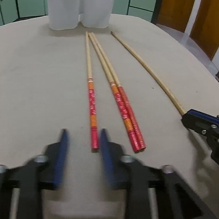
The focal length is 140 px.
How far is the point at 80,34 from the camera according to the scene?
0.800ft

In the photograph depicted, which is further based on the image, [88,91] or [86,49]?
[86,49]

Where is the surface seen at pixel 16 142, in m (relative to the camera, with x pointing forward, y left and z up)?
(0.106, 0.086, -0.033)

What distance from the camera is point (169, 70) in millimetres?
221

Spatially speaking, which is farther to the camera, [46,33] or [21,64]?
[46,33]

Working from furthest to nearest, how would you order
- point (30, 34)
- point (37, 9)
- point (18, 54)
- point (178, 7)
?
point (178, 7), point (37, 9), point (30, 34), point (18, 54)

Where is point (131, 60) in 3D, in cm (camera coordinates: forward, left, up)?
(21.2, -3.7, 7.7)

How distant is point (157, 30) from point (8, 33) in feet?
1.363

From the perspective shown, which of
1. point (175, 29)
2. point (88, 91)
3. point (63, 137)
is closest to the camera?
point (63, 137)

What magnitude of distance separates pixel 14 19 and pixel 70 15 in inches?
81.39

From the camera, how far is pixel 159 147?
5.21 inches

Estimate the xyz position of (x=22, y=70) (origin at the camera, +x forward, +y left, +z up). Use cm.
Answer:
(16.1, 12.2, 5.6)

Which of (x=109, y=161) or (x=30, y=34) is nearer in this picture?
(x=109, y=161)

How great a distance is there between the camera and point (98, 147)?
12.0 centimetres

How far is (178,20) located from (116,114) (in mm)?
2981

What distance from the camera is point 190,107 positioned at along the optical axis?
0.176m

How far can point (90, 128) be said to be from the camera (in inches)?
5.18

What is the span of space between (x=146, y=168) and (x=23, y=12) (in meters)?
2.387

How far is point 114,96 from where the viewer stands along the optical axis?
0.161 meters

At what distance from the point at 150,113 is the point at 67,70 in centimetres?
12.1

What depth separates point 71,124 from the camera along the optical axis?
0.130m

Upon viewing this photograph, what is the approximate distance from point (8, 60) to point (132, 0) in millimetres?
1948

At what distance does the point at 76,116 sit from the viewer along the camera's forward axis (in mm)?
136
